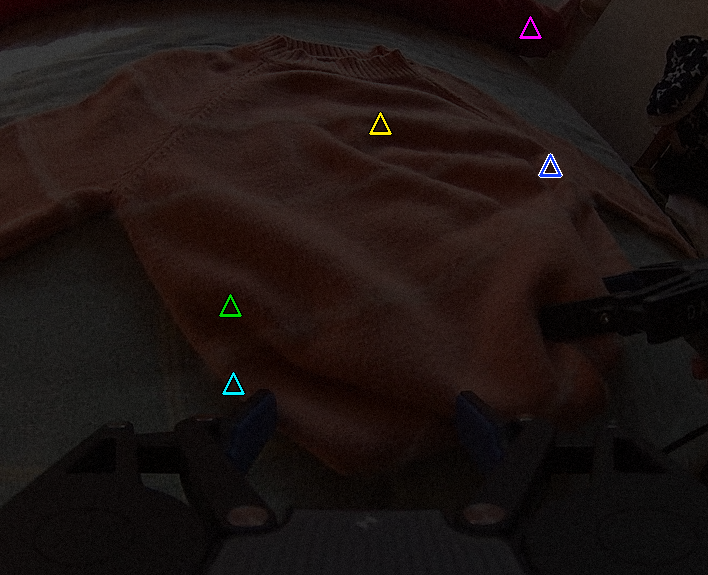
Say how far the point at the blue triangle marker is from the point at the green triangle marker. approx. 0.345 m
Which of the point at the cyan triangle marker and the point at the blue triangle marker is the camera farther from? the point at the blue triangle marker
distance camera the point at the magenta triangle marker approx. 0.709 m
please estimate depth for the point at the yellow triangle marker approx. 0.310 m
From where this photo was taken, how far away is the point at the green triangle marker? approx. 0.171 m
